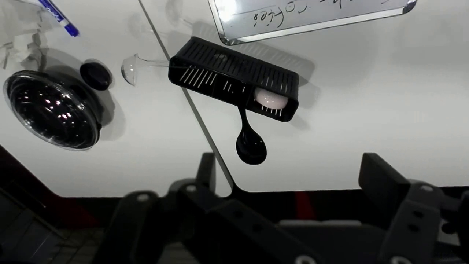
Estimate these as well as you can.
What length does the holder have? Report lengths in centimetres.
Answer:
around 24.8 centimeters
